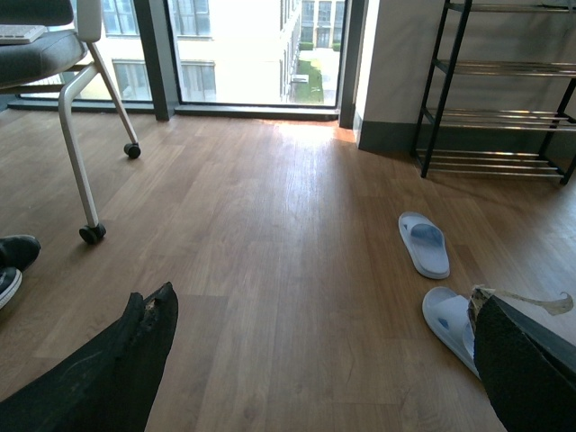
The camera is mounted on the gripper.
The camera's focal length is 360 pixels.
How far away from the viewer does the surface at (148, 148) sit? A rough figure will do.
=> about 148 centimeters
Depth of the surface at (158, 101) from the viewer? A rough figure will do.
=> about 168 centimeters
Would you say the surface at (157, 198) or the surface at (404, 339) is farther from the camera?
=> the surface at (157, 198)
Give me the depth of the surface at (384, 36). A rough figure will do.
=> about 123 centimeters
Which one's further back, the surface at (370, 113) or the surface at (111, 197)?
=> the surface at (370, 113)
